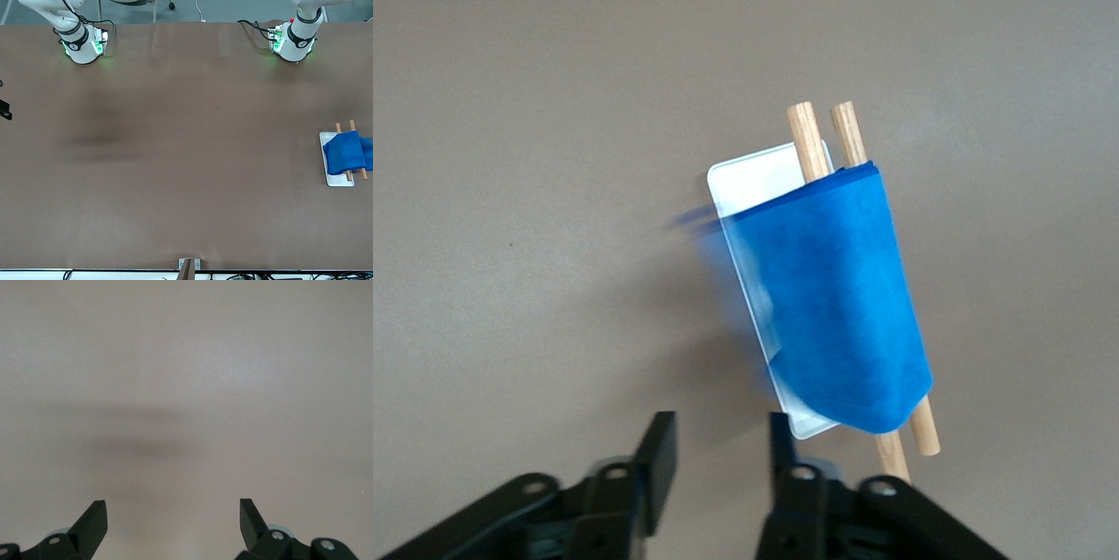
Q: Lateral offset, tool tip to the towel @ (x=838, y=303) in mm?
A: 61 mm to the right
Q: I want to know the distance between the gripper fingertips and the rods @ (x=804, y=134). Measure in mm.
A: 171 mm
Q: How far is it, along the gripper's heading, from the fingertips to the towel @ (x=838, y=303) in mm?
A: 99 mm
